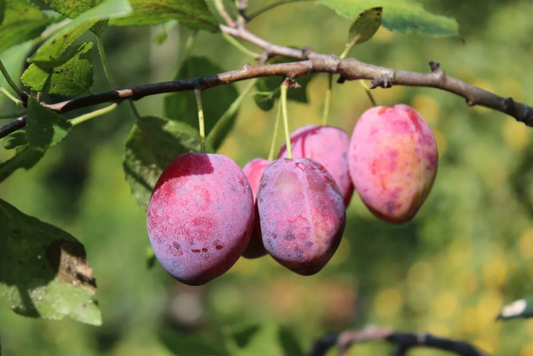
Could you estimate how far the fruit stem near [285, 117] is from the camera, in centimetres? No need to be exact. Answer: approx. 29 cm
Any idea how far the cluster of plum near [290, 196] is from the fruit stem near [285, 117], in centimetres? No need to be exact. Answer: approx. 4 cm
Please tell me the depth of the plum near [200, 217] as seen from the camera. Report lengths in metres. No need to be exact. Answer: approx. 0.26 m
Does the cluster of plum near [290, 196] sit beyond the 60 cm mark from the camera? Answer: nope
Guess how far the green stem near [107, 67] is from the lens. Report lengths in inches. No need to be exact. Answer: approx. 11 in
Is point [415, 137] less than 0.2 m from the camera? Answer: nope
